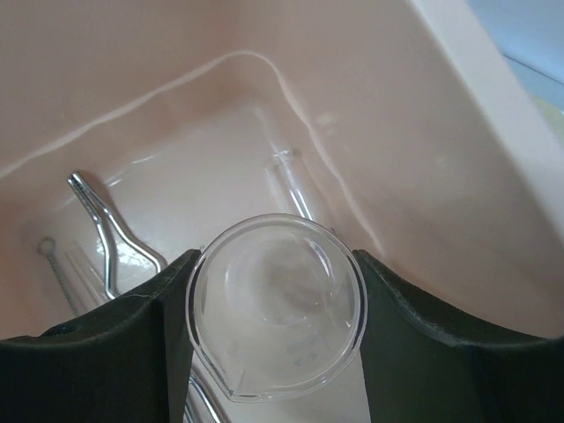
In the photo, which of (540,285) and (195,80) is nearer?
(540,285)

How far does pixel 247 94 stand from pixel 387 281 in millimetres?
147

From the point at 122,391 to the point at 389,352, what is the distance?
60 mm

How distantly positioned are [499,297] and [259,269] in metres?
0.077

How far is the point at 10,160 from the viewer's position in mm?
174

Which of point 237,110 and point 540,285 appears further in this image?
point 237,110

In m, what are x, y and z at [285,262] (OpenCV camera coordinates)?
(0.001, 0.019, 0.140)

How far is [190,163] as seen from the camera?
21.7cm

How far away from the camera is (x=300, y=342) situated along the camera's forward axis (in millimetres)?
135

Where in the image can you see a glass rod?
(295, 183)

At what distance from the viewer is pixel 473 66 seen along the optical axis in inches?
3.09

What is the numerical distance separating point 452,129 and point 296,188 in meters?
0.128

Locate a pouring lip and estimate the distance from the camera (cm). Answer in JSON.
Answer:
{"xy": [275, 304], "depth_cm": 13.9}

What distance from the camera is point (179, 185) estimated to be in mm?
216

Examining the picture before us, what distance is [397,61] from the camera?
9.8cm

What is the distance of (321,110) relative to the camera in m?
0.166

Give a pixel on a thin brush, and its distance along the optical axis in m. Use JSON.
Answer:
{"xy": [60, 276], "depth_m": 0.206}

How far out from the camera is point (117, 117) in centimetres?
18.6

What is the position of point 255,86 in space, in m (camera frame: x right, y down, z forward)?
(-0.015, -0.068, 0.208)

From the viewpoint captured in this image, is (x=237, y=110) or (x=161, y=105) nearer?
(x=161, y=105)
